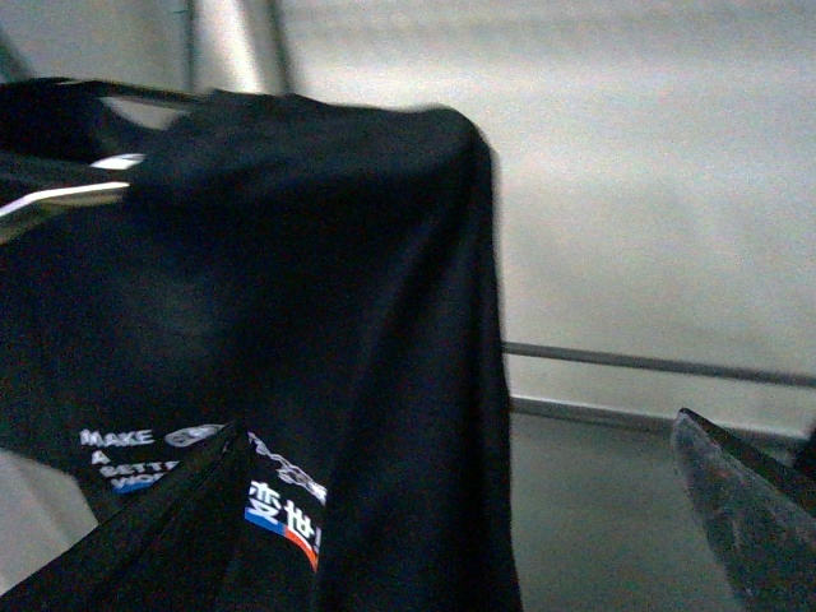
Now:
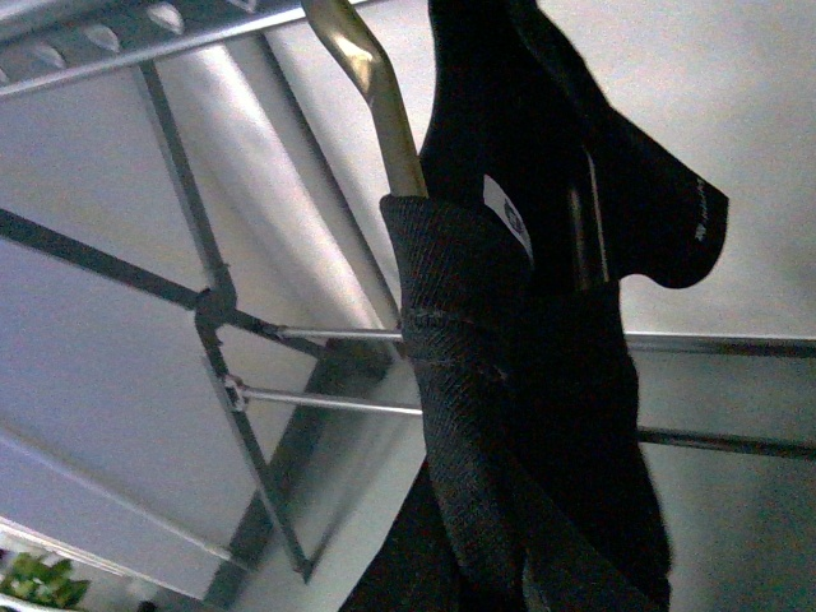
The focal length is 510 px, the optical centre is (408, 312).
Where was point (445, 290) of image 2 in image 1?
moved
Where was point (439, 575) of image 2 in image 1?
on the gripper
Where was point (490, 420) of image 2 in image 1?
on the gripper
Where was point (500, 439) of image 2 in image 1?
on the gripper
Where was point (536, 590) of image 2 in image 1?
on the gripper
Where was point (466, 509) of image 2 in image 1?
on the gripper
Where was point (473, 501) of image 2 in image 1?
on the gripper
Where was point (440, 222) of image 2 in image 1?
moved
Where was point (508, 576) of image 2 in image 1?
on the gripper
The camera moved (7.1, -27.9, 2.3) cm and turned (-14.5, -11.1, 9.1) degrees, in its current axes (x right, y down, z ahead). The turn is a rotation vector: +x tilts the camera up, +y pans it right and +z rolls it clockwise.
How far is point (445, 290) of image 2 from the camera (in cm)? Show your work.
Same point in image 1: it moved, so can't triangulate
Estimated depth ≈ 7.6 cm
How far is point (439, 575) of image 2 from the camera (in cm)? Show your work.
Same point in image 1: it moves with the camera, so can't triangulate
Estimated depth ≈ 6.0 cm
